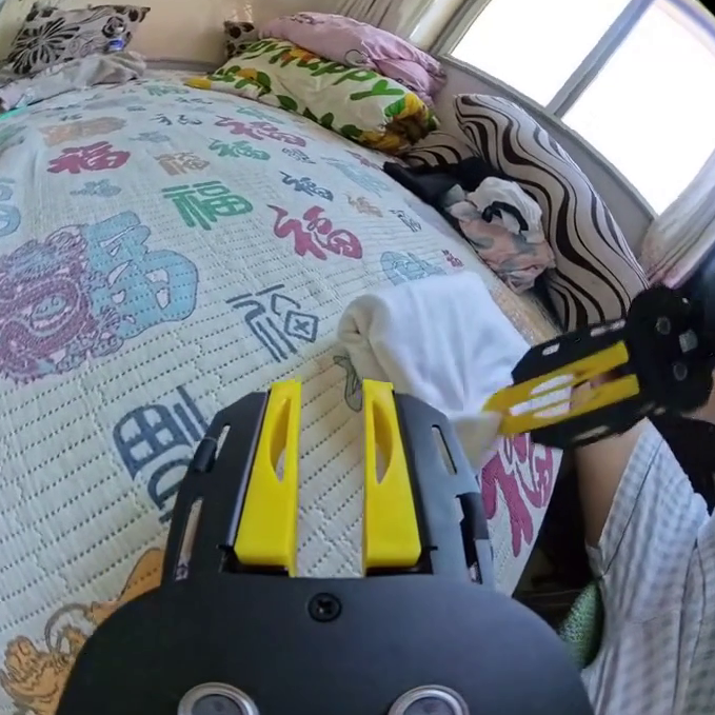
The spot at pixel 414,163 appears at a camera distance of 99.5 centimetres.
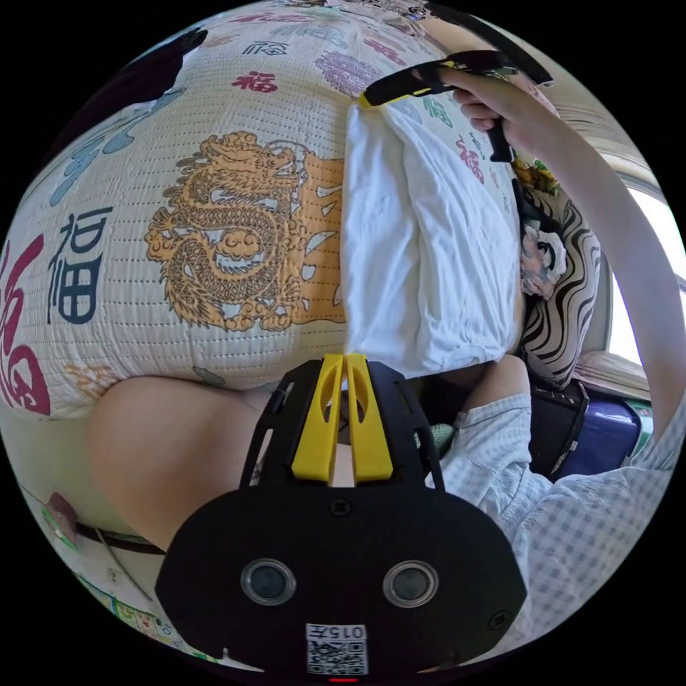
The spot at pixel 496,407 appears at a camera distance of 39.5 centimetres.
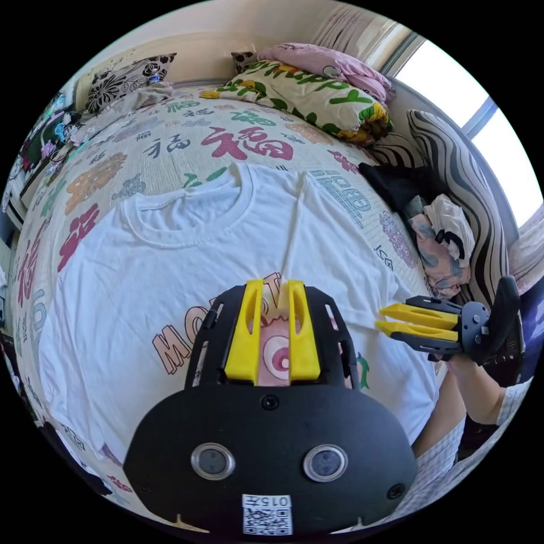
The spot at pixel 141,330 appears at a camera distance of 13.5 centimetres.
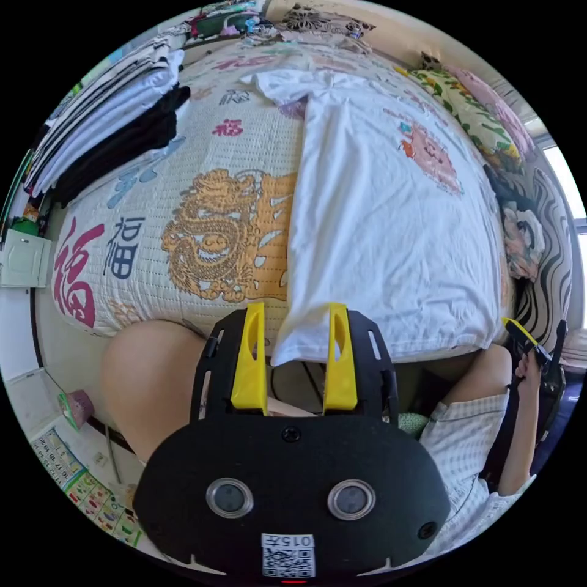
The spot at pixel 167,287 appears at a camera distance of 16.7 centimetres.
